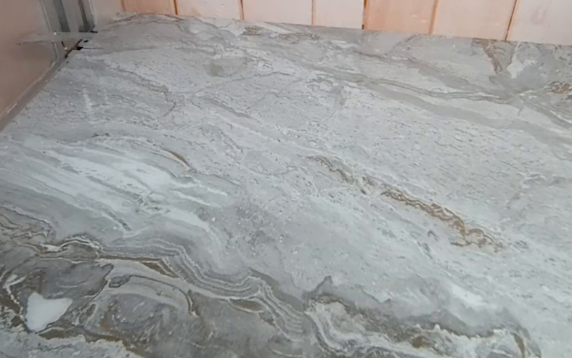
### Which of pixel (564, 299) and pixel (251, 102) is at the greater distance from the camera?
pixel (251, 102)

### Roughly how far is pixel (198, 23) from pixel (251, 102) in the actual scene in centimeters? Digits only.
13.6

### Report the depth value at pixel (198, 23). Report lengths in centimeters. Digits only.
45.5

### Which is more close to camera, pixel (203, 72) or pixel (493, 291)?
pixel (493, 291)

### pixel (187, 322) or pixel (438, 155) nearer to camera
pixel (187, 322)

### how far pixel (438, 155) from pixel (564, 299)
Report lengths in centimeters. Digits only.
11.1

### Measure pixel (493, 291) to pixel (203, 72), straight line. Report lengths in centimeters. Digits only.
26.3

